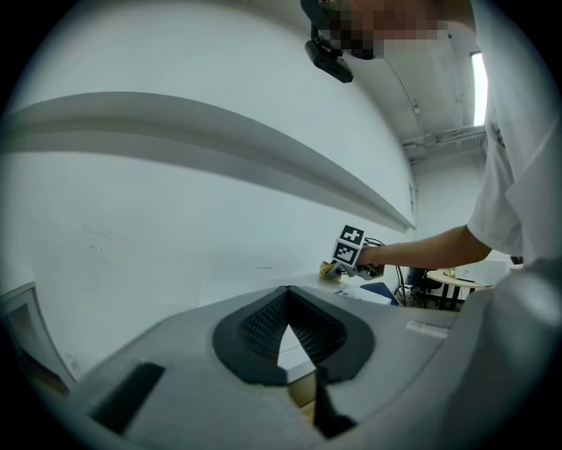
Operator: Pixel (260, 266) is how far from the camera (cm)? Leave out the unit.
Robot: 53.2
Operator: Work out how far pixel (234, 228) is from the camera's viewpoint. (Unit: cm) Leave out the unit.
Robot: 48.8
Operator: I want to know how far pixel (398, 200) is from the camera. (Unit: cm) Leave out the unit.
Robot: 120.3
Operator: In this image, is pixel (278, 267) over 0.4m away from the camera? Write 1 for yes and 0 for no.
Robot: 1
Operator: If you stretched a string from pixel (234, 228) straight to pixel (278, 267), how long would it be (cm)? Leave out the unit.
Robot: 25.8
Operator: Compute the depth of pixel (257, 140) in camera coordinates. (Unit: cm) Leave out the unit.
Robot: 48.0
